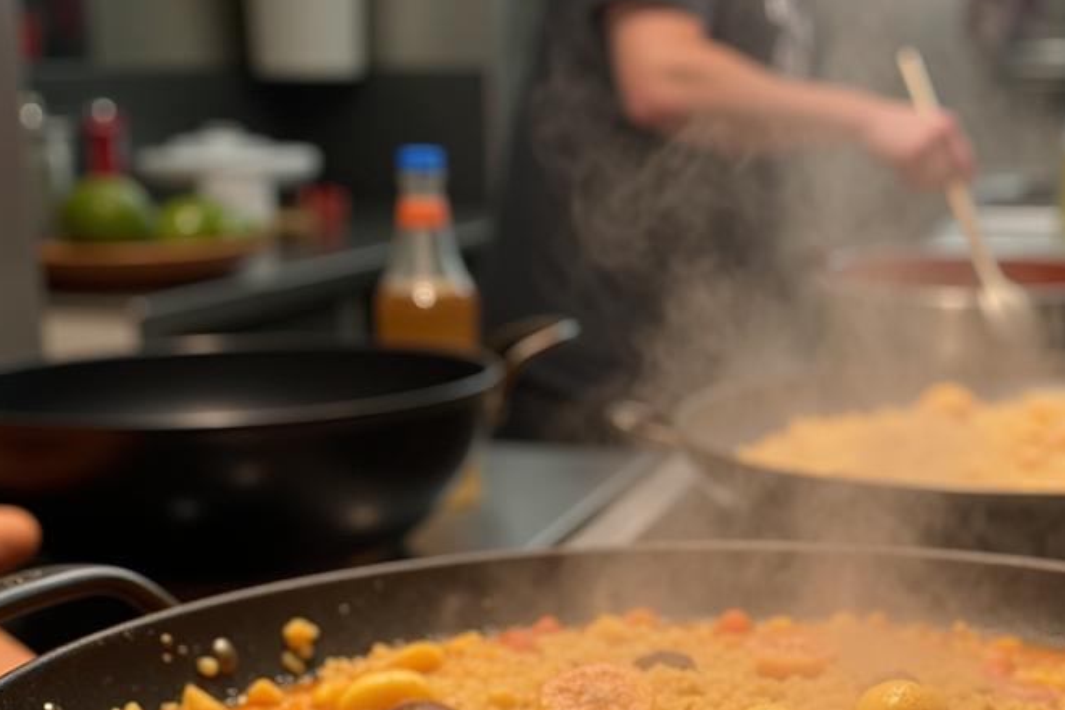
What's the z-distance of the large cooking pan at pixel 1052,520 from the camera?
1.61 m
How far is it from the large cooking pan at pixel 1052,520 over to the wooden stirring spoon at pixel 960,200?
0.75 m
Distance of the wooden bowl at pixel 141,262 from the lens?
2.88 m
